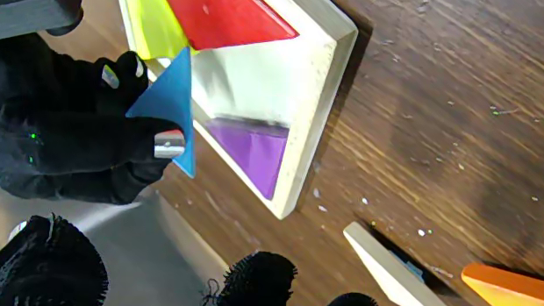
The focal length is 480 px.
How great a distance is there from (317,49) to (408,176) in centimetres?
6.2

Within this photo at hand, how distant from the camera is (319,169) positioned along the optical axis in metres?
0.243

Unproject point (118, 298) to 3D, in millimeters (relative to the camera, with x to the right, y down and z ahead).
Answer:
(-185, 176, 563)

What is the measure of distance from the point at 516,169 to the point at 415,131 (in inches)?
1.48

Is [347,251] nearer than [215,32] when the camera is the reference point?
No

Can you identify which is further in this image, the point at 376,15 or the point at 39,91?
the point at 39,91

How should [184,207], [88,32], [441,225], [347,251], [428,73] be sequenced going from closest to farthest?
1. [428,73]
2. [441,225]
3. [347,251]
4. [88,32]
5. [184,207]

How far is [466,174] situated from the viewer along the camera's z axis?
164 mm

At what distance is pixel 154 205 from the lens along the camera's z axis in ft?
2.090

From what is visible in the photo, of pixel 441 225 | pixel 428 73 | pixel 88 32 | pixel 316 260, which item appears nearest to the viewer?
pixel 428 73

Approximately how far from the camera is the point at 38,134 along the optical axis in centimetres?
21.8

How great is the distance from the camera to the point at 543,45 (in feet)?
0.398

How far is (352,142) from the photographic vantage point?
0.208 meters

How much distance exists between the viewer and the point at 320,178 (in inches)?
9.80

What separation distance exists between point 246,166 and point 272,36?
11.7 centimetres

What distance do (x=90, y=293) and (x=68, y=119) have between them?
16.6cm

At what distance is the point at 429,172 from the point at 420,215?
2.7 centimetres

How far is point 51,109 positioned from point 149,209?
0.421 m

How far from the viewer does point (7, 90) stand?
0.220 m

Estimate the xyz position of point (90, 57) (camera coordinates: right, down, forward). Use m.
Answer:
(-0.176, -0.091, 0.479)

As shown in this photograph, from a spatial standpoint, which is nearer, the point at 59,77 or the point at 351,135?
the point at 351,135

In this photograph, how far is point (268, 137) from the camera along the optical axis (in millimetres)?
251

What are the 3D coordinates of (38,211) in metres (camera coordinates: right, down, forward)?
(-0.309, 0.079, 0.631)
